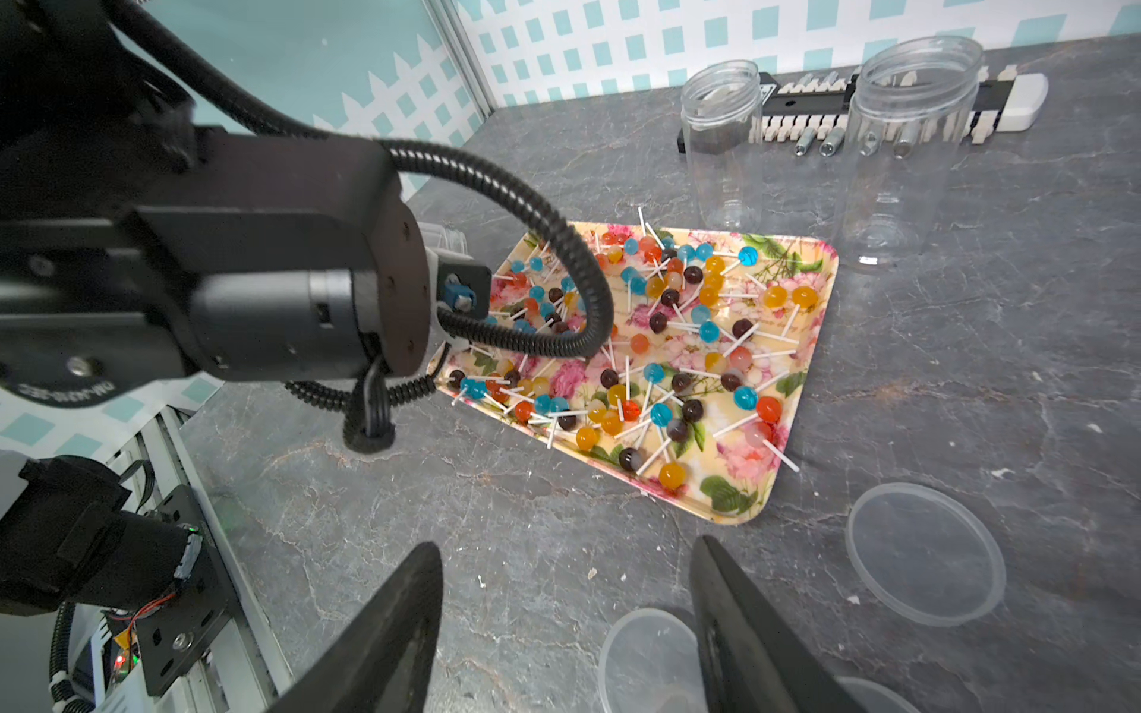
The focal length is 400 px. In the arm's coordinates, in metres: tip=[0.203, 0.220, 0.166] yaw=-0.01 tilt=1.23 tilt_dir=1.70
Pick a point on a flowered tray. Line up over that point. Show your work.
Flowered tray: pixel (731, 464)
Spot straight below the gripper: (676, 662)
Error right in the image ~ 0.049 m
Error up in the image ~ 0.088 m
Image right, in the arm's axes = (cos(yaw), sin(yaw)) = (cos(-0.01), sin(-0.01)) = (1.000, -0.010)
Image up, in the arm's axes = (-sin(yaw), cos(yaw)) = (0.010, 1.000)
Move = error right * image right + error up * image up = 0.049 * (1.000, -0.010) + 0.088 * (0.010, 1.000) = (0.050, 0.088) m
New position = tip + move = (0.203, 0.220) + (0.050, 0.088) = (0.253, 0.308) m
Distance to move = sqrt(0.050**2 + 0.088**2) = 0.101 m
Lined up before the move (within 0.02 m)? 0.101 >= 0.02, so no
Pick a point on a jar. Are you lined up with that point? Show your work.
Jar: pixel (917, 85)
Spot straight below the gripper: (676, 662)
Error right in the image ~ 0.192 m
Error up in the image ~ 0.223 m
Image right, in the arm's axes = (cos(yaw), sin(yaw)) = (cos(-0.01), sin(-0.01)) = (1.000, -0.010)
Image up, in the arm's axes = (-sin(yaw), cos(yaw)) = (0.010, 1.000)
Move = error right * image right + error up * image up = 0.192 * (1.000, -0.010) + 0.223 * (0.010, 1.000) = (0.194, 0.221) m
New position = tip + move = (0.203, 0.220) + (0.194, 0.221) = (0.397, 0.441) m
Distance to move = sqrt(0.194**2 + 0.221**2) = 0.294 m
Lined up (within 0.02 m)? 0.294 >= 0.02, so no
